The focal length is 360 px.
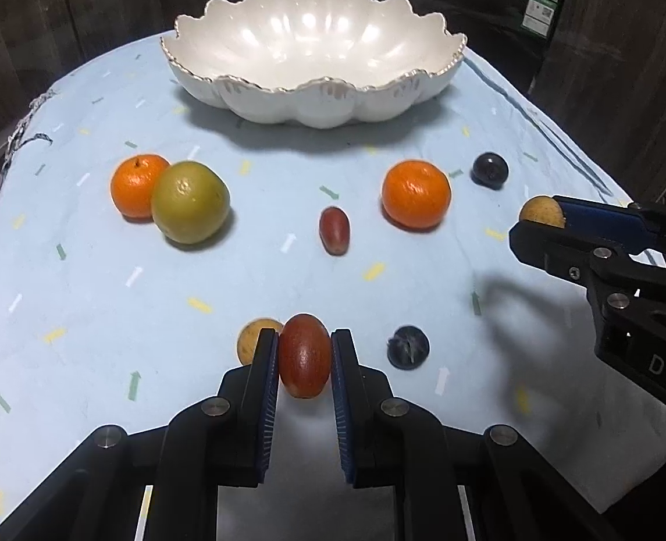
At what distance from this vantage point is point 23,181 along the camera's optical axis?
223 millimetres

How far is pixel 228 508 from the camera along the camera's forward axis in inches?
5.18

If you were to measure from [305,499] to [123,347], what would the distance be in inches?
4.84

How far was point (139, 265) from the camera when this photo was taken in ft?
0.646

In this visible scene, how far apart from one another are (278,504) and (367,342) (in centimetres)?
9.3

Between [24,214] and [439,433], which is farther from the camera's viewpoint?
[24,214]

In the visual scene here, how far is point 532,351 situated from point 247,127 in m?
0.267

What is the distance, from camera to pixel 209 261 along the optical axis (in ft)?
0.666

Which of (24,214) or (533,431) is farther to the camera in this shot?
(24,214)

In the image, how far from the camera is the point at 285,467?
14.6 cm

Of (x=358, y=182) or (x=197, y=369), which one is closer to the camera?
(x=197, y=369)

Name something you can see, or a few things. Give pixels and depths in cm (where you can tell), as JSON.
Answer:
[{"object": "small red fruit", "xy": [335, 230], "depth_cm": 20.6}, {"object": "tan fruit", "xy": [253, 340]}, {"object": "white scalloped bowl", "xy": [309, 57], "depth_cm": 34.2}, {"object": "green fruit", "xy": [191, 201], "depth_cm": 18.1}, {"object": "red oval fruit", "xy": [304, 355], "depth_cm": 10.8}, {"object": "small table", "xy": [35, 319], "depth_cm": 16.6}]

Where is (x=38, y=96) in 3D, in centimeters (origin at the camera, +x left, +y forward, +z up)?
(46.4, 37.1, 27.4)

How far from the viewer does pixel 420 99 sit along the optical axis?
0.876ft

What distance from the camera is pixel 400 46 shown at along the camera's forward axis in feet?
1.109

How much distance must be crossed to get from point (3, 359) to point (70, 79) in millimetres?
377

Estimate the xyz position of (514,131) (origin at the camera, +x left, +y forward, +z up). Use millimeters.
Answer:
(-180, 297, 131)

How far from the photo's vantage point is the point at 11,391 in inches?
5.45
